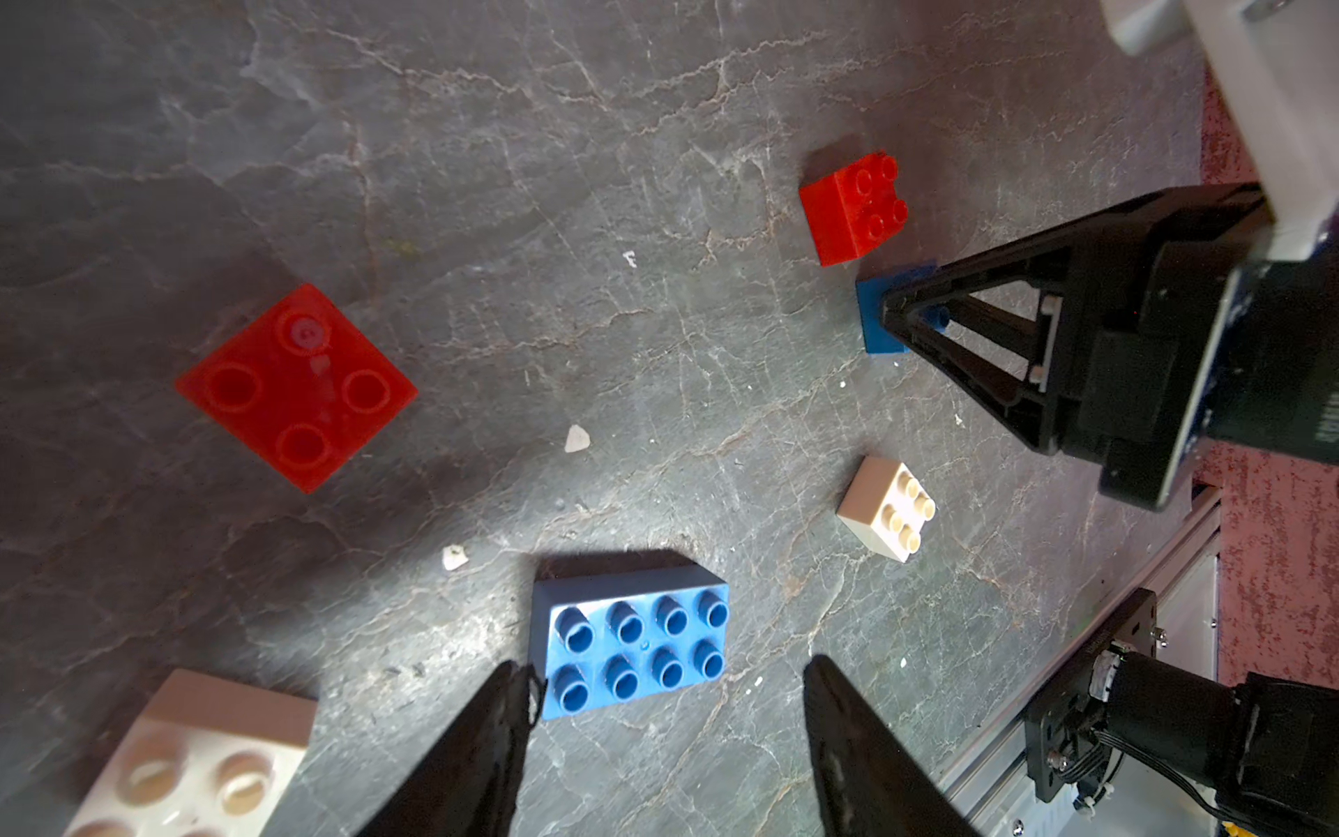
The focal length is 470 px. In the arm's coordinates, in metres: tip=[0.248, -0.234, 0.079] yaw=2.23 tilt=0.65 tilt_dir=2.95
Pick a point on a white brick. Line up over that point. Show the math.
White brick: at (196, 754)
Going straight down, the gripper lands at: (576, 585)
Offset right in the picture ≈ -0.084 m
Offset up in the picture ≈ -0.014 m
Picture right, in the arm's axes = (cos(yaw), sin(yaw)) = (cos(2.23), sin(2.23)) = (-0.612, 0.790)
Picture up, in the arm's axes = (-sin(yaw), cos(yaw)) = (-0.790, -0.612)
Move = offset right * picture right + offset up * picture up = -0.084 * (-0.612, 0.790) + (-0.014) * (-0.790, -0.612) = (0.062, -0.058) m
Goal = tip + move = (0.248, -0.234) + (0.062, -0.058) = (0.310, -0.292) m
Length of the move = sqrt(0.062^2 + (-0.058)^2) = 0.085 m
Lined up before the move (within 0.02 m)? 0.085 >= 0.02, so no
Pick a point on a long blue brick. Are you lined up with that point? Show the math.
Long blue brick: at (630, 644)
Going straight down, the gripper lands at: (576, 585)
Offset right in the picture ≈ 0.013 m
Offset up in the picture ≈ -0.015 m
Picture right, in the arm's axes = (cos(yaw), sin(yaw)) = (cos(2.23), sin(2.23)) = (-0.612, 0.790)
Picture up, in the arm's axes = (-sin(yaw), cos(yaw)) = (-0.790, -0.612)
Move = offset right * picture right + offset up * picture up = 0.013 * (-0.612, 0.790) + (-0.015) * (-0.790, -0.612) = (0.004, 0.019) m
Goal = tip + move = (0.248, -0.234) + (0.004, 0.019) = (0.252, -0.215) m
Length of the move = sqrt(0.004^2 + 0.019^2) = 0.019 m
Lined up (within 0.02 m)? 0.019 < 0.02, so yes
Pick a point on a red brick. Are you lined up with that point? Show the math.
Red brick: at (296, 387)
Going straight down, the gripper lands at: (576, 585)
Offset right in the picture ≈ -0.065 m
Offset up in the picture ≈ 0.057 m
Picture right, in the arm's axes = (cos(yaw), sin(yaw)) = (cos(2.23), sin(2.23)) = (-0.612, 0.790)
Picture up, in the arm's axes = (-sin(yaw), cos(yaw)) = (-0.790, -0.612)
Move = offset right * picture right + offset up * picture up = -0.065 * (-0.612, 0.790) + 0.057 * (-0.790, -0.612) = (-0.005, -0.086) m
Goal = tip + move = (0.248, -0.234) + (-0.005, -0.086) = (0.243, -0.320) m
Length of the move = sqrt((-0.005)^2 + (-0.086)^2) = 0.086 m
Lined up (within 0.02 m)? 0.086 >= 0.02, so no
